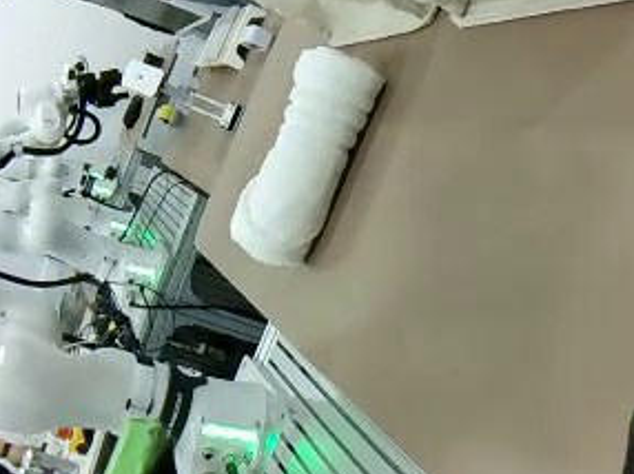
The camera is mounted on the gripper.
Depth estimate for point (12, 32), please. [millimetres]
Roughly 4273mm.
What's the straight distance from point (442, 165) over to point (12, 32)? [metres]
Roughly 4.253m.
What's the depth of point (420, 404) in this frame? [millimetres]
Roughly 512mm.
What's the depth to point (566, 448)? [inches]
Roughly 14.8in.
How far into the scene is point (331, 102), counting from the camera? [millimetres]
Roughly 737mm.
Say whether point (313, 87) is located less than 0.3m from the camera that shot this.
No.
